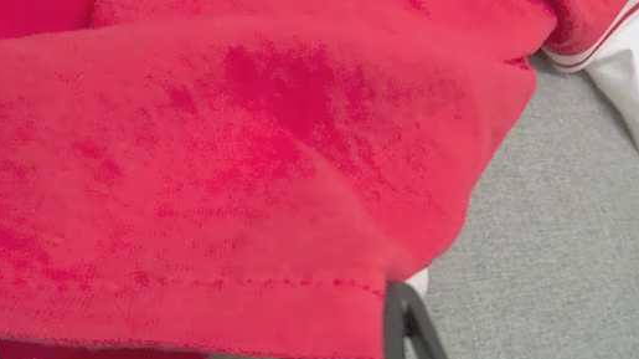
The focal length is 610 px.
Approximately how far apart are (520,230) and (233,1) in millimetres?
149

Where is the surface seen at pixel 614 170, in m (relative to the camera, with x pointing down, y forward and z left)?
(-0.005, 0.311, -0.156)

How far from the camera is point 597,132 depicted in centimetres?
31.8

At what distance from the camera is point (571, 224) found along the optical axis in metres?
0.26

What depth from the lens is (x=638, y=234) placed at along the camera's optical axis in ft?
0.97

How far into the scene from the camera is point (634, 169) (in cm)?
32.6

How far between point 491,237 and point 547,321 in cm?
3.9

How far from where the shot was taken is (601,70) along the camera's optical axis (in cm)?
31.3

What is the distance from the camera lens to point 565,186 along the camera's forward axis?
0.899 feet

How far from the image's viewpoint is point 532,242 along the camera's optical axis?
24.1 cm

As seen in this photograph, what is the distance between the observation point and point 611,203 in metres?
0.29

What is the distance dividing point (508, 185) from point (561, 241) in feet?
0.12

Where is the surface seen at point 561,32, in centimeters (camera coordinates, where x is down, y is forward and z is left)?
(-6.7, 27.4, -11.0)
